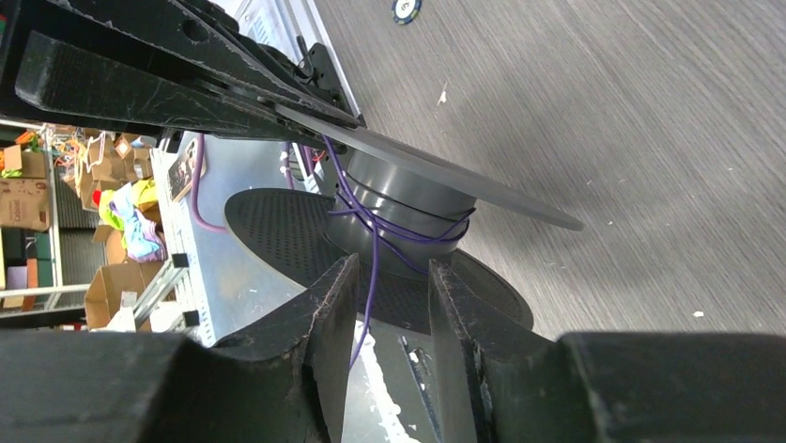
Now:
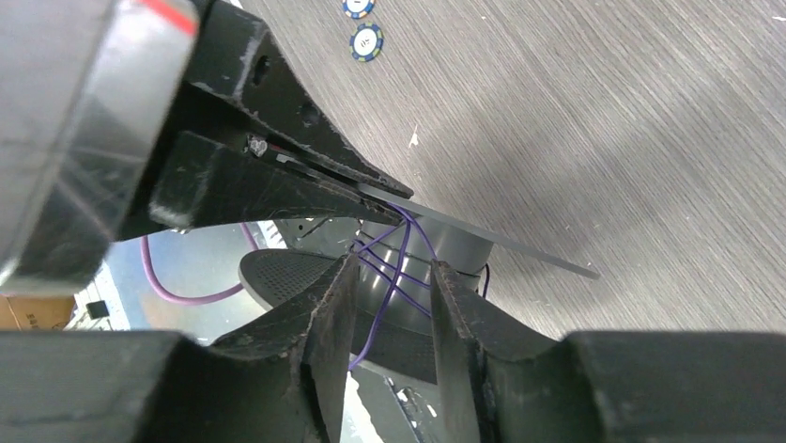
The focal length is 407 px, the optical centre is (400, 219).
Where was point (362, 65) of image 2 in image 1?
[402, 28]
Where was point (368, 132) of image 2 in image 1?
[402, 92]
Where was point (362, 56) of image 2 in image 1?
[402, 19]
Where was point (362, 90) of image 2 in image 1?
[399, 52]
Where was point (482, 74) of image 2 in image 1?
[511, 25]
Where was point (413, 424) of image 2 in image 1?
[422, 387]
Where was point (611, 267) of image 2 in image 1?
[636, 227]
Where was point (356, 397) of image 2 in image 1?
[372, 354]
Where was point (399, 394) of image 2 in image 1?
[411, 354]
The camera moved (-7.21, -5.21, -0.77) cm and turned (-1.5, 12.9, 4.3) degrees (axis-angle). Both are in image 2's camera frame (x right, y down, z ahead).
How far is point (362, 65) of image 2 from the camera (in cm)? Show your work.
Match in image 1: (402, 28)
Lens distortion: small
With the camera's turn undone = (402, 28) rotated by (1.5, -12.9, -4.3) degrees = (293, 13)
Shift in x = 293 - 362 = -69 px
Pixels from centre = 293 - 400 = -107 px
Depth = (focal length * move right - pixels from centre * move ahead) / shift = (407 * (-7.21) - (-107) * (-0.77)) / (-69) = (-2934.47 - 82.39) / (-69) = -3016.86 / (-69) = 43.7 cm
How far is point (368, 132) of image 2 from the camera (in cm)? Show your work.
Match in image 1: (402, 92)
Lens distortion: small
With the camera's turn undone = (402, 92) rotated by (1.5, -12.9, -4.3) degrees = (298, 80)
Shift in x = 298 - 368 = -70 px
Pixels from centre = 298 - 400 = -102 px
Depth = (focal length * move right - pixels from centre * move ahead) / shift = (407 * (-7.21) - (-102) * (-0.77)) / (-70) = (-2934.47 - 78.54) / (-70) = -3013.01 / (-70) = 43.0 cm
